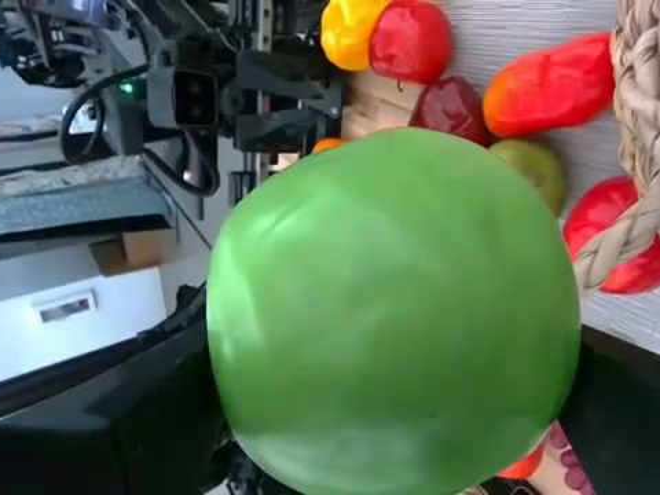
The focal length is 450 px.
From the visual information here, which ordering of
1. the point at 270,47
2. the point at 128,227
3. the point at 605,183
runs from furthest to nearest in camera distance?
1. the point at 128,227
2. the point at 270,47
3. the point at 605,183

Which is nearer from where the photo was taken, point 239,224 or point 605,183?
point 239,224

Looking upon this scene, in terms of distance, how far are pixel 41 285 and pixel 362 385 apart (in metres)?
5.000

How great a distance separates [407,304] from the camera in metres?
0.071

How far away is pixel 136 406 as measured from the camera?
0.064 meters

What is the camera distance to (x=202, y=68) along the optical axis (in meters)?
0.359

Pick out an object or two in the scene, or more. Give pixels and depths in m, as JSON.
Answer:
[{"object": "green apple", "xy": [395, 303], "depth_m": 0.071}]

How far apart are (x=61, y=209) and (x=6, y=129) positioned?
1138mm

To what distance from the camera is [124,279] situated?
4.636 metres

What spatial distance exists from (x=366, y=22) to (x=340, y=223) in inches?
16.34

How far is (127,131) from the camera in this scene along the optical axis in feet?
1.302

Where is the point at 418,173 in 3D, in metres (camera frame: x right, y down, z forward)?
(0.016, -0.013, 0.078)

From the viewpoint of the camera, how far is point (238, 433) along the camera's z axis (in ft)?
0.274

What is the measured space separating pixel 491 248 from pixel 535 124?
30.2 centimetres

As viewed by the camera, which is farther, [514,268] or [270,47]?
[270,47]

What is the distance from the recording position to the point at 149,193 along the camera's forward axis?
3673 millimetres

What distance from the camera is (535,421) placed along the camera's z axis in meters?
0.079

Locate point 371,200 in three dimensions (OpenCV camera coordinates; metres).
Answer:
(0.007, -0.008, 0.075)
